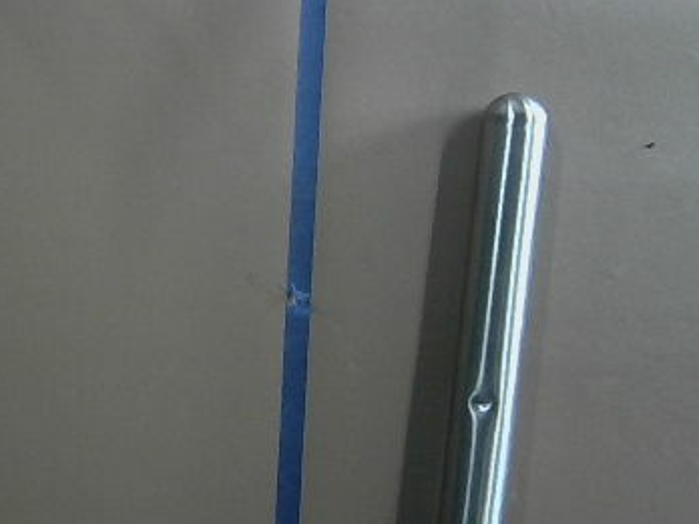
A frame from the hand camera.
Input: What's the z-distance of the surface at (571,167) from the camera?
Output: 38.3 centimetres.
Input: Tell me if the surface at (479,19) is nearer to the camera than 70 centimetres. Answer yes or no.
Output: Yes.
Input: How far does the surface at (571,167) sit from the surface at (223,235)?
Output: 14.1 centimetres.
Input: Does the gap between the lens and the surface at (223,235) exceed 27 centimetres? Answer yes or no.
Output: Yes.
